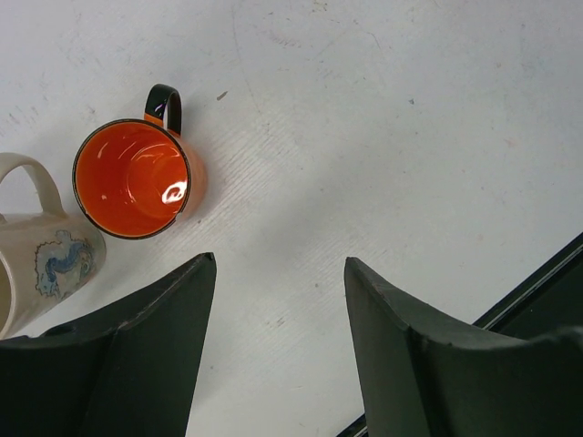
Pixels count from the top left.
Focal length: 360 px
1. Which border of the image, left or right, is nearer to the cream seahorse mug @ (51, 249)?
left
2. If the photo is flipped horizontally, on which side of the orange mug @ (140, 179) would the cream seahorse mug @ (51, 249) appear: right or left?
right
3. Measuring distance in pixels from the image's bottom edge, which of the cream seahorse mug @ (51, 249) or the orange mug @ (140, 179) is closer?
the cream seahorse mug
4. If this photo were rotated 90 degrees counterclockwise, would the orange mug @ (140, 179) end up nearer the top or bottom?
bottom
